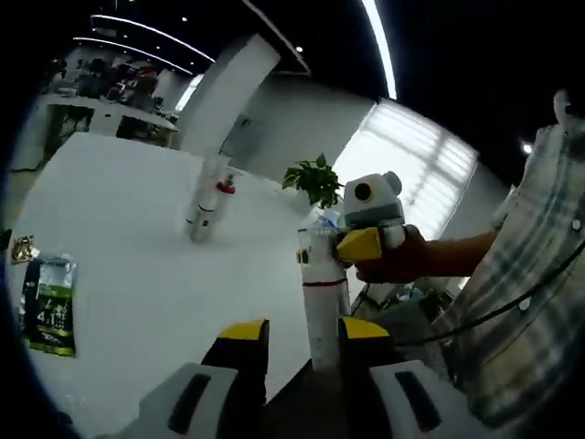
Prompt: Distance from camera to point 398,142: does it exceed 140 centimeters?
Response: yes

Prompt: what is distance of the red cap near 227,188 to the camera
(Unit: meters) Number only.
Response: 0.38

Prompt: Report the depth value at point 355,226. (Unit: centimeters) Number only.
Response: 25

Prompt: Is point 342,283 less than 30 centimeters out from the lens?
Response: yes

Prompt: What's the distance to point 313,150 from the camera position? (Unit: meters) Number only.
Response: 2.67

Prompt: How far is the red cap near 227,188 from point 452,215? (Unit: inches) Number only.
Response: 102

